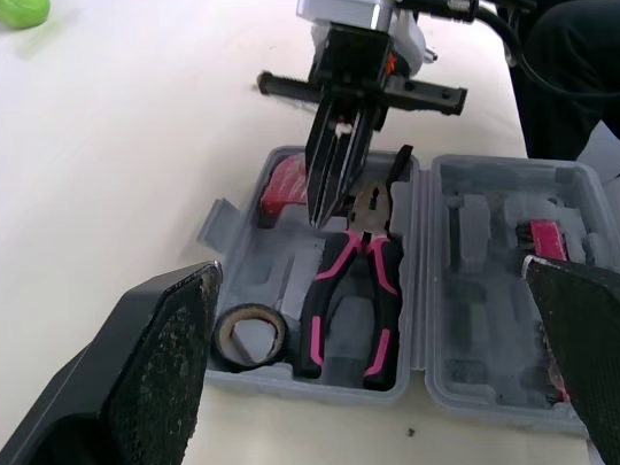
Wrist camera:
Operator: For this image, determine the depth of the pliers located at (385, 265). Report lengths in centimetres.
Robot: 26.5 cm
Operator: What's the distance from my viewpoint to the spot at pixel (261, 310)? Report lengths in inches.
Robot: 10.0 in
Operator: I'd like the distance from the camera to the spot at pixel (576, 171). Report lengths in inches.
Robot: 12.2 in
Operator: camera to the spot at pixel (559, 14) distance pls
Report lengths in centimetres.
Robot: 80.1 cm
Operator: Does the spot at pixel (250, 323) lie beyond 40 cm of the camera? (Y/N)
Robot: N
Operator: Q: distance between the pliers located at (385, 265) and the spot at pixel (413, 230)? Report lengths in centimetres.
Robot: 3.2 cm
